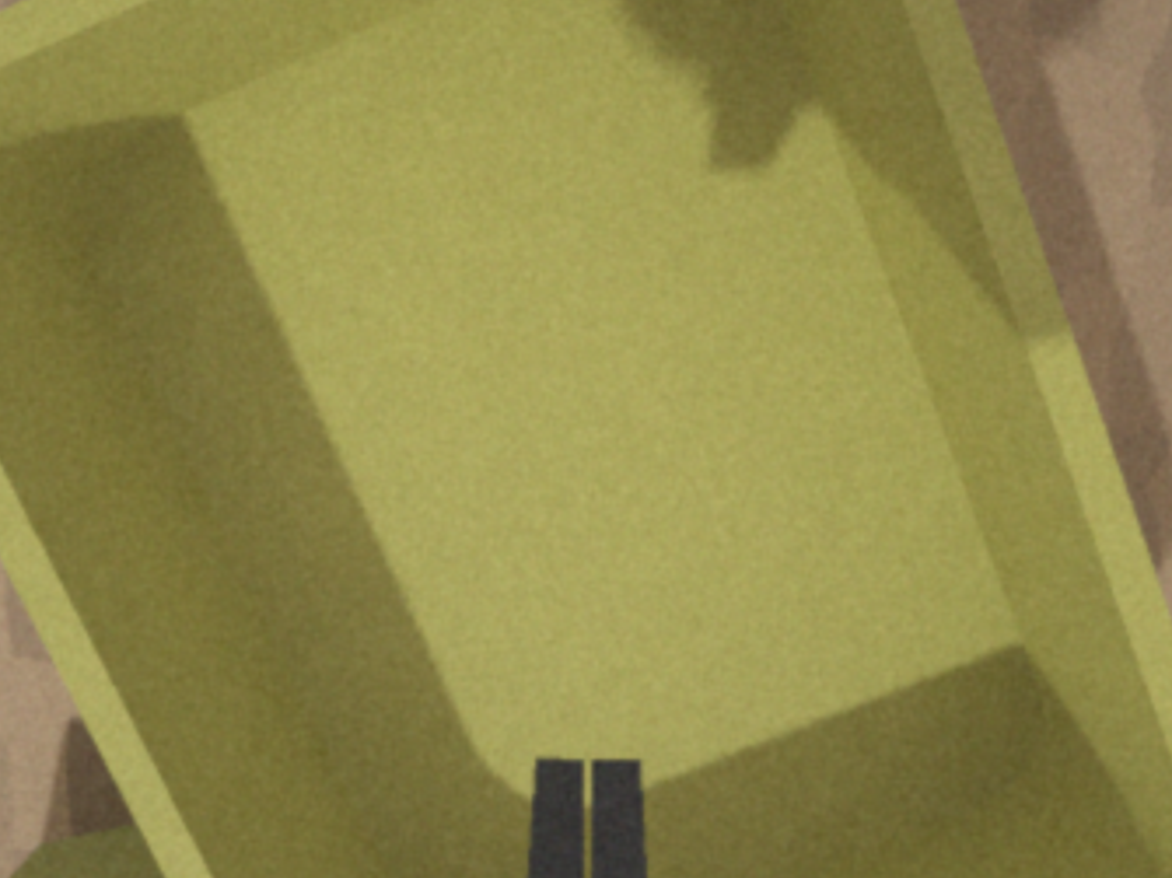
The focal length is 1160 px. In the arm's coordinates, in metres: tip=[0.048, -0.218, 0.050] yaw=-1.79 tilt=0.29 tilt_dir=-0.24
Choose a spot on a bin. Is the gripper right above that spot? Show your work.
Bin: at (565, 452)
Where the gripper would land: (585, 536)
Error right in the image ~ -0.005 m
Error up in the image ~ 0.017 m
Image right, in the arm's axes = (cos(yaw), sin(yaw)) = (cos(-1.79), sin(-1.79)) = (-0.217, -0.976)
Image up, in the arm's axes = (-sin(yaw), cos(yaw)) = (0.976, -0.217)
Move = error right * image right + error up * image up = -0.005 * (-0.217, -0.976) + 0.017 * (0.976, -0.217) = (0.018, 0.001) m
New position = tip + move = (0.048, -0.218) + (0.018, 0.001) = (0.066, -0.217) m
Distance to move = sqrt(0.018**2 + 0.001**2) = 0.018 m
Lined up (within 0.02 m)? 0.018 < 0.02, so yes
